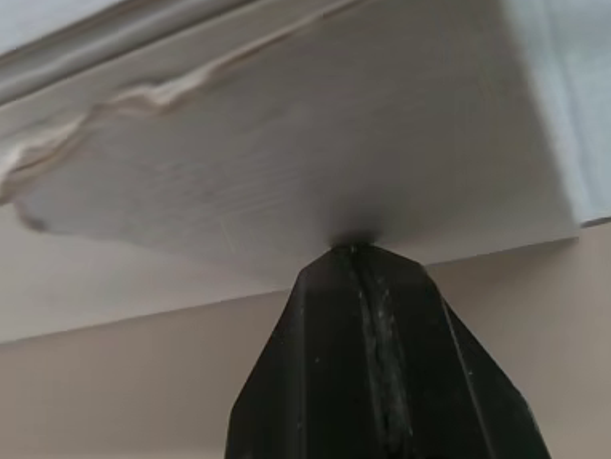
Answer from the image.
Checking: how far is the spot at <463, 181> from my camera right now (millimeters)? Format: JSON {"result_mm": 77}
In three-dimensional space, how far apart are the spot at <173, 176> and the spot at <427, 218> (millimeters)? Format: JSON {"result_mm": 39}
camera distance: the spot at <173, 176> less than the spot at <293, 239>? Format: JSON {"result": true}
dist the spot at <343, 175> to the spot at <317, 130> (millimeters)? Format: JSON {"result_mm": 11}
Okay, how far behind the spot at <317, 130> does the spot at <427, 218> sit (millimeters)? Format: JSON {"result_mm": 28}
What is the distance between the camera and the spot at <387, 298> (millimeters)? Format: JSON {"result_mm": 75}
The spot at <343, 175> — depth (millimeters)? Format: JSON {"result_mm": 72}
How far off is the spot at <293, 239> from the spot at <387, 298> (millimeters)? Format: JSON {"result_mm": 23}
